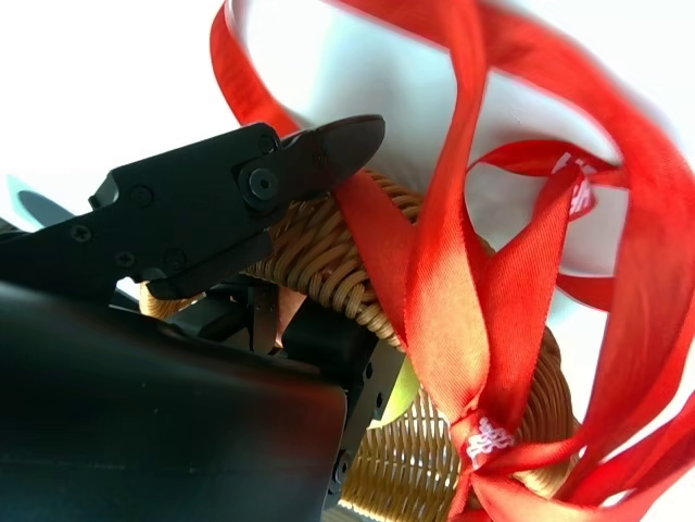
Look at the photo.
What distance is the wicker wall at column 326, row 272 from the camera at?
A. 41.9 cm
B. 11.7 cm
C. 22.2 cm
B.
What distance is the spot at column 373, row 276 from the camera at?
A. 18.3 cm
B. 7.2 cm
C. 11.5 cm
C.
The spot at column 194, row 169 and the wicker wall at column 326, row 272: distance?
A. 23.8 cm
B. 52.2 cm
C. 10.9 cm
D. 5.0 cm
D.
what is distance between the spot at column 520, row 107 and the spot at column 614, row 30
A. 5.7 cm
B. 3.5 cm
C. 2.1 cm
B.
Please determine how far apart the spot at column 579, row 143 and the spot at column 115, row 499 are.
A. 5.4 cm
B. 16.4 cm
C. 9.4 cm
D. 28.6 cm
B.
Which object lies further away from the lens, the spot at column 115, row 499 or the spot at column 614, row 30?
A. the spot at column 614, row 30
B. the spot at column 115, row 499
A.
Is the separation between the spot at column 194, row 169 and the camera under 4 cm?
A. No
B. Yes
A.
